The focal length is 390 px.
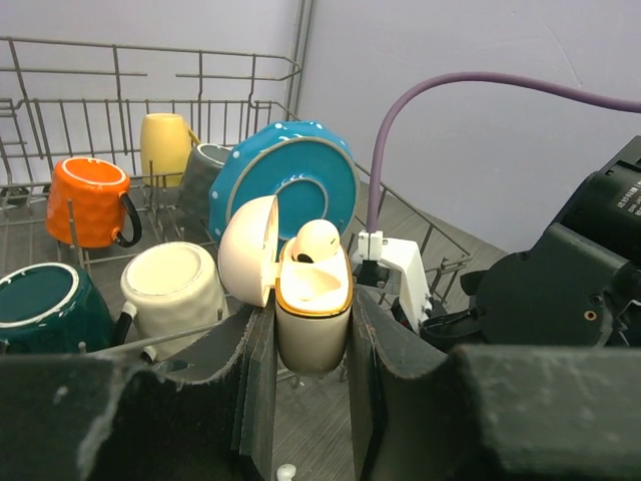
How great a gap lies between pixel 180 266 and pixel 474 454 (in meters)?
0.35

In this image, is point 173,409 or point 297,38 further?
point 297,38

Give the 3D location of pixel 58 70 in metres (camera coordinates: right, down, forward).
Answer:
(-0.387, -0.253, 0.571)

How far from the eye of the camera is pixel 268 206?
11.5 cm

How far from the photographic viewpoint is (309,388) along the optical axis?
422mm

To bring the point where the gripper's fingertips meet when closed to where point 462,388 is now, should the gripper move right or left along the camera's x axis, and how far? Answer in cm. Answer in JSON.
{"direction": "right", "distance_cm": 1.6}

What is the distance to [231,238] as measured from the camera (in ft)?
0.34

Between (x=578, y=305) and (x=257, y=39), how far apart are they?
849 mm

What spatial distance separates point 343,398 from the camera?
41.9 cm

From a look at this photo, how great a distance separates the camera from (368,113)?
2.931 ft

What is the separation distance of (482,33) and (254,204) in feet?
2.50

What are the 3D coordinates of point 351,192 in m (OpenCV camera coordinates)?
(0.036, -0.061, 0.486)

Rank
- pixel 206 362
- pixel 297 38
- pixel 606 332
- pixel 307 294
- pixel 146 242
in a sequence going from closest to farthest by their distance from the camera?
1. pixel 206 362
2. pixel 307 294
3. pixel 606 332
4. pixel 146 242
5. pixel 297 38

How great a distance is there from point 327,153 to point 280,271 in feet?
1.12

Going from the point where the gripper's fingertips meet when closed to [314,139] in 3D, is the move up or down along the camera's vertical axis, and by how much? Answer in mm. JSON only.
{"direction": "up", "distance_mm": 129}

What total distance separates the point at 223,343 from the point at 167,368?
0.02m

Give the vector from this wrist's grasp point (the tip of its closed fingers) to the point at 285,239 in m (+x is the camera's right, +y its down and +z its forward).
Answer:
(-0.039, -0.021, 0.315)

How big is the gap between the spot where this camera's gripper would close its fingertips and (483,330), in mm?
105

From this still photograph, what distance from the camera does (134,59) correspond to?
0.66m

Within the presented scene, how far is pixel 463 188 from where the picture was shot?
0.81 meters

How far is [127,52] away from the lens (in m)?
0.65

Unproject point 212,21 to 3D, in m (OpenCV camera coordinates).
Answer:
(-0.206, -0.419, 0.739)

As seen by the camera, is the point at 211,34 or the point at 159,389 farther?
the point at 211,34

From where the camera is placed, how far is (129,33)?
63.6 centimetres

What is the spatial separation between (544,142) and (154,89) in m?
0.71

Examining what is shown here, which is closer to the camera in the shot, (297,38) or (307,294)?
(307,294)

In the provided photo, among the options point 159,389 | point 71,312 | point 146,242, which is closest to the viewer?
point 159,389
